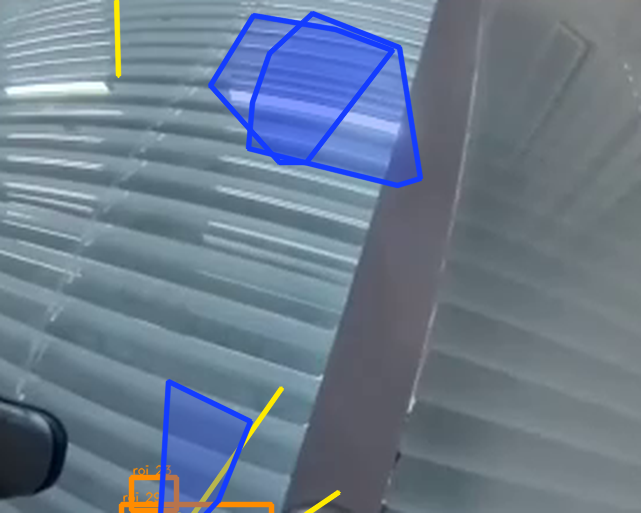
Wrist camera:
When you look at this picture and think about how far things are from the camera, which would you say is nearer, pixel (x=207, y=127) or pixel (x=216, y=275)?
Pixel (x=216, y=275) sits closer.
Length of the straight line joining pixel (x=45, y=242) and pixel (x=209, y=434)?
Around 16.0cm.
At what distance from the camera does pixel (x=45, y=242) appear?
The depth is 19.1cm.
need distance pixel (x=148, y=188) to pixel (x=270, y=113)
Looks like 8.9cm.
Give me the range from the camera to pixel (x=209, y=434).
It's about 13.8cm away.
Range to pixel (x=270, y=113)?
About 23.2cm.
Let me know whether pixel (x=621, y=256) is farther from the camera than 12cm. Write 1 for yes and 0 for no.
1
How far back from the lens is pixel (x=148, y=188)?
That's 20.6cm.
